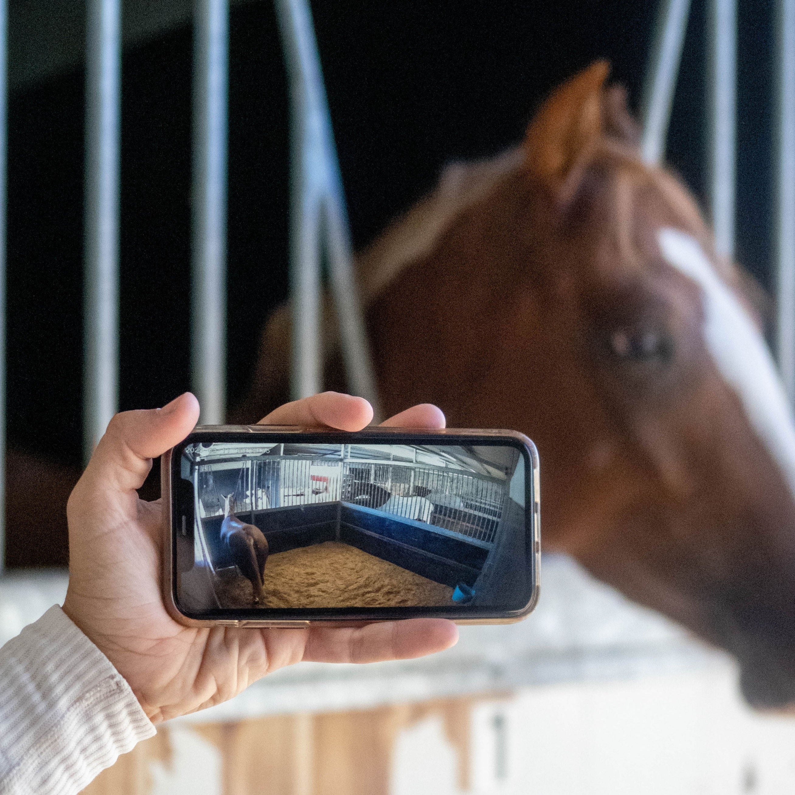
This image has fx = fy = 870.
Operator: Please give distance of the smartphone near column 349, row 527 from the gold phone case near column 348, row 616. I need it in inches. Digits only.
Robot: 1.4
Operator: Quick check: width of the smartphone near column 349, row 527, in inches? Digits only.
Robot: 3.0
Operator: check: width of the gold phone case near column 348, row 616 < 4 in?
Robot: Yes.
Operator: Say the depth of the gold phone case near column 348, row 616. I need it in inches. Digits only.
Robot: 14.0
